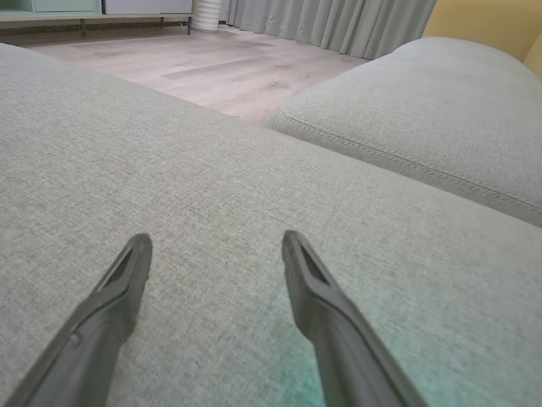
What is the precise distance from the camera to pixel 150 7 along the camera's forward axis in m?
2.29

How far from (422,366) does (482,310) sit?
0.05 metres

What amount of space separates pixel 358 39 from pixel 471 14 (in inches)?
47.92

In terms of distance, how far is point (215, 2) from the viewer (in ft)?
9.70

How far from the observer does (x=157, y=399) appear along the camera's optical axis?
76 mm

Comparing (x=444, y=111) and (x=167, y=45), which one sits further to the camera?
(x=167, y=45)

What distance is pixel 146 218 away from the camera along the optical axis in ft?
0.43

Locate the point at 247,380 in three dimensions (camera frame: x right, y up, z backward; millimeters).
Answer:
(-6, -48, -86)

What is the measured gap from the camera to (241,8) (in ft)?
11.78

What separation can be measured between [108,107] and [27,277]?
0.17 meters

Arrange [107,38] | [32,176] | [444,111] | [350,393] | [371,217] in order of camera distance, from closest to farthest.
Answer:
[350,393] → [32,176] → [371,217] → [444,111] → [107,38]

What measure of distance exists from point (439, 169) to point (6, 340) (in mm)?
430

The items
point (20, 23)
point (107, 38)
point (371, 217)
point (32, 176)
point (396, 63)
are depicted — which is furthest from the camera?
point (107, 38)

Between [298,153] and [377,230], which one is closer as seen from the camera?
[377,230]

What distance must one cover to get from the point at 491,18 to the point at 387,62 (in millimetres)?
1866

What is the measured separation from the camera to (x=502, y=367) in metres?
0.11

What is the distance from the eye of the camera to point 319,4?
3.32 meters

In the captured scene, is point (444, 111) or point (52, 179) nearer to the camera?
point (52, 179)

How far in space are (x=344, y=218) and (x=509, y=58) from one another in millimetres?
1950

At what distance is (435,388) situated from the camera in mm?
100

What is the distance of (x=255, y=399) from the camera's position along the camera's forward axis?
0.08 meters

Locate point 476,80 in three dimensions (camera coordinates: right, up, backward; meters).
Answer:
(0.422, 0.254, -0.760)

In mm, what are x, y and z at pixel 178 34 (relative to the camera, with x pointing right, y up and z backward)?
(-777, 1436, -2720)
